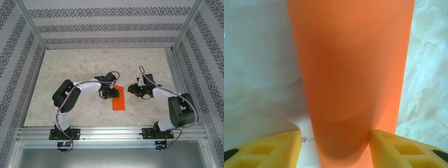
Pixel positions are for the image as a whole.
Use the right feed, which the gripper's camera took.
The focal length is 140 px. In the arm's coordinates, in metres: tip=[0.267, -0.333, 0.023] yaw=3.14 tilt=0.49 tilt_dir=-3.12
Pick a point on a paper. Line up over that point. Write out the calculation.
Paper: pixel (352, 70)
Where the gripper would land: (334, 135)
Gap right in the image ≈ 0.010 m
Gap up in the image ≈ 0.045 m
Image right, in the arm's axes = (cos(yaw), sin(yaw)) = (cos(3.14), sin(3.14)) = (-1.000, 0.002)
Image up, in the arm's axes = (-sin(yaw), cos(yaw)) = (-0.002, -1.000)
Move = gap right × image right + gap up × image up = 0.010 × (-1.000, 0.002) + 0.045 × (-0.002, -1.000) = (-0.010, -0.045) m
Goal = tip + move = (0.267, -0.333) + (-0.010, -0.045) = (0.257, -0.378) m
Distance to move = √((-0.010)² + (-0.045)²) = 0.046 m
Lined up already (within 0.02 m)? 0.046 ≥ 0.02, so no
